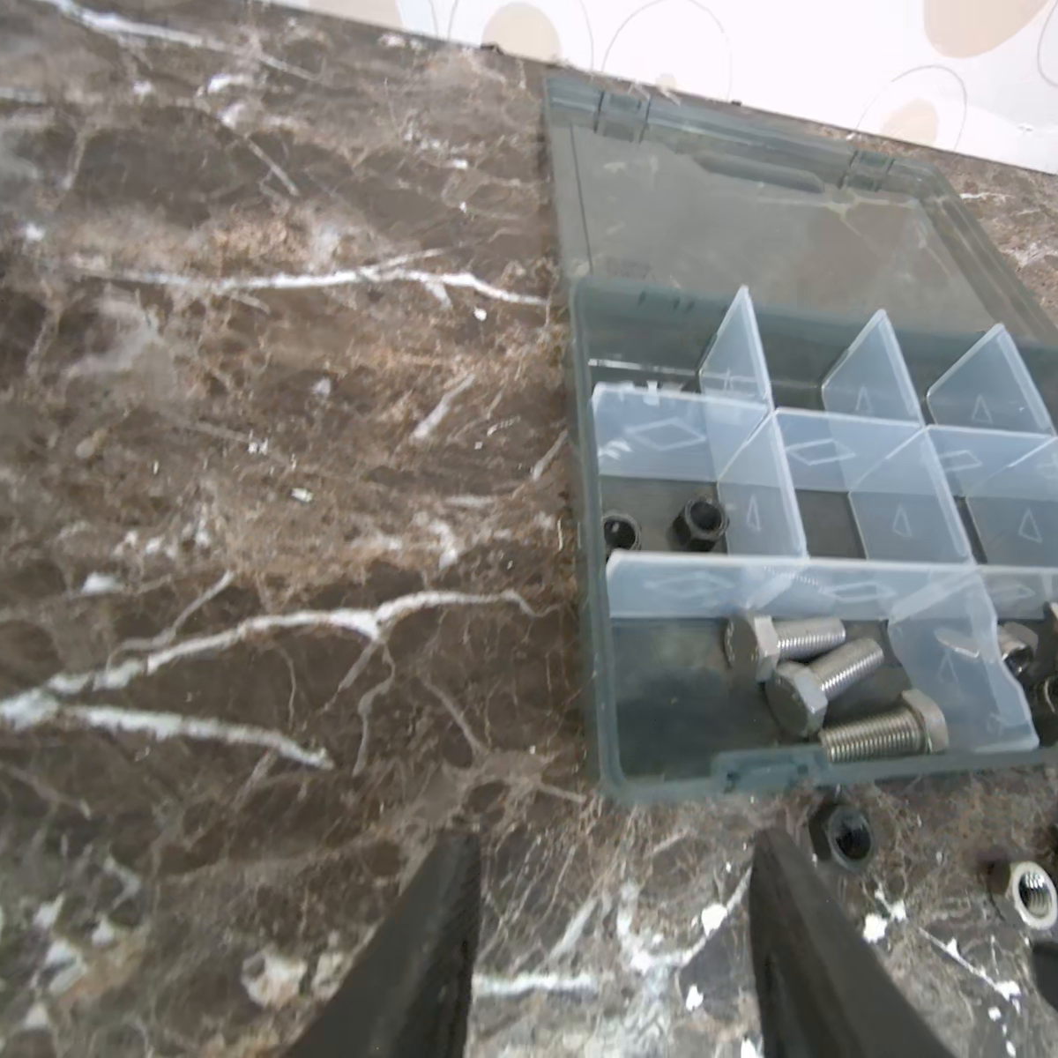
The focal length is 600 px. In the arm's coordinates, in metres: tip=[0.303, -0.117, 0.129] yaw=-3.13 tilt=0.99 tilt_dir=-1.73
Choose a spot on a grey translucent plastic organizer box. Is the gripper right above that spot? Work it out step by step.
Grey translucent plastic organizer box: pixel (923, 460)
Going straight down, the gripper lands at: (519, 876)
Gap right in the image ≈ 0.156 m
Gap up in the image ≈ 0.143 m
Image right, in the arm's axes = (cos(yaw), sin(yaw)) = (cos(-3.13), sin(-3.13)) = (-1.000, -0.012)
Image up, in the arm's axes = (-sin(yaw), cos(yaw)) = (0.012, -1.000)
Move = gap right × image right + gap up × image up = 0.156 × (-1.000, -0.012) + 0.143 × (0.012, -1.000) = (-0.154, -0.145) m
Target = tip + move = (0.303, -0.117) + (-0.154, -0.145) = (0.149, -0.262) m
Distance to move = √((-0.154)² + (-0.145)²) = 0.212 m
Lined up (within 0.02 m)? 0.212 ≥ 0.02, so no
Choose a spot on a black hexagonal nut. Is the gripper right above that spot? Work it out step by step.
Black hexagonal nut: pixel (841, 831)
Going straight down, the gripper lands at: (519, 876)
Gap right in the image ≈ 0.123 m
Gap up in the image ≈ 0.013 m
Image right, in the arm's axes = (cos(yaw), sin(yaw)) = (cos(-3.13), sin(-3.13)) = (-1.000, -0.012)
Image up, in the arm's axes = (-sin(yaw), cos(yaw)) = (0.012, -1.000)
Move = gap right × image right + gap up × image up = 0.123 × (-1.000, -0.012) + 0.013 × (0.012, -1.000) = (-0.123, -0.014) m
Target = tip + move = (0.303, -0.117) + (-0.123, -0.014) = (0.180, -0.131) m
Distance to move = √((-0.123)² + (-0.014)²) = 0.124 m
Lined up (within 0.02 m)? 0.124 ≥ 0.02, so no
